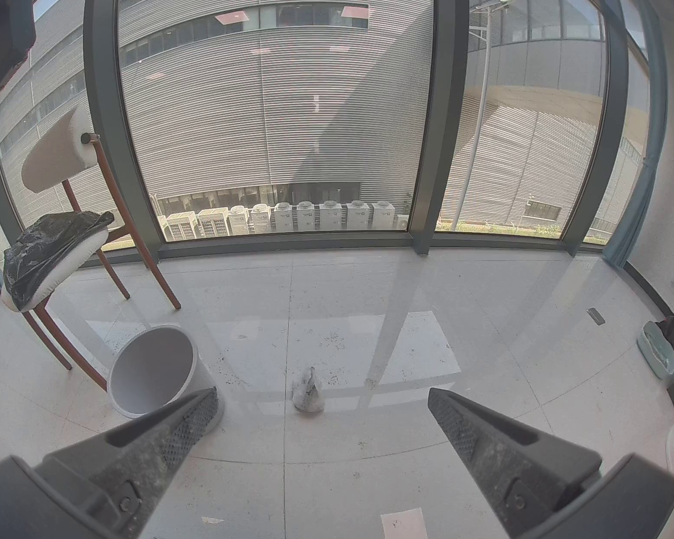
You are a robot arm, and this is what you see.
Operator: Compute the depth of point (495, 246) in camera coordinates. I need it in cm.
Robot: approx. 124.9 cm
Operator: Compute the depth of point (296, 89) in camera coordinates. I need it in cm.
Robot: approx. 78.6 cm
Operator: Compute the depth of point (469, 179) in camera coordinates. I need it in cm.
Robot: approx. 108.3 cm
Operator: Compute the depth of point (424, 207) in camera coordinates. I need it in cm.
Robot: approx. 104.0 cm
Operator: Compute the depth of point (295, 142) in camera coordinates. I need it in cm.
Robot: approx. 92.1 cm
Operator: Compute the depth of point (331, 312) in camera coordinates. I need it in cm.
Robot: approx. 80.8 cm
